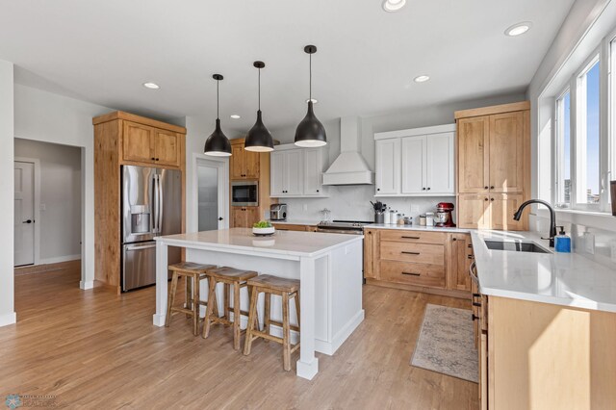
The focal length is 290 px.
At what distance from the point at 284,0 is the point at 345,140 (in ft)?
9.79

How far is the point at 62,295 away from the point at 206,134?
318cm

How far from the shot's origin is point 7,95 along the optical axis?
2951mm

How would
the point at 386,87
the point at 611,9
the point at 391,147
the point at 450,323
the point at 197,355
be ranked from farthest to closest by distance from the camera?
the point at 391,147
the point at 386,87
the point at 450,323
the point at 197,355
the point at 611,9

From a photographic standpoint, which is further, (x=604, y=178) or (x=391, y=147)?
(x=391, y=147)

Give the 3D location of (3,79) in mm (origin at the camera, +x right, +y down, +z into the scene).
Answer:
(-3019, -1245, 2916)

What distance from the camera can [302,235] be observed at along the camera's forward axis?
9.85 ft

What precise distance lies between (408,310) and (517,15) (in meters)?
2.87

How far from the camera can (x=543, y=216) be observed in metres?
2.91

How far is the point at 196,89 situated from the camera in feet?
12.1

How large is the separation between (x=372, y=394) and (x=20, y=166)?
6847 millimetres

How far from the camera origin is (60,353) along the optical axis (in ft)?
7.77

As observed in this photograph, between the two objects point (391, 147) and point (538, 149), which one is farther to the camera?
point (391, 147)

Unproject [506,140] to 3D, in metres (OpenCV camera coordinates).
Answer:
(2.43, -0.79, 3.60)

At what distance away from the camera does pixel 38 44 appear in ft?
8.58

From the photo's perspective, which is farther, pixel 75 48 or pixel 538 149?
pixel 538 149

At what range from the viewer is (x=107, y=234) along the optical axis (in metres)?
4.10

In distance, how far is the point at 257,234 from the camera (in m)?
2.96

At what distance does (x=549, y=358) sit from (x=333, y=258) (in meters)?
1.45

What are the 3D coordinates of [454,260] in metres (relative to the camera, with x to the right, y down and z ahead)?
(1.85, 0.70, 3.70)

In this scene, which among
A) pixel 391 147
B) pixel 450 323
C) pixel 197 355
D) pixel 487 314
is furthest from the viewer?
pixel 391 147

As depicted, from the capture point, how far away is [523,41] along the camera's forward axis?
2561 millimetres

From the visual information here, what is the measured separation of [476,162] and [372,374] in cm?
298
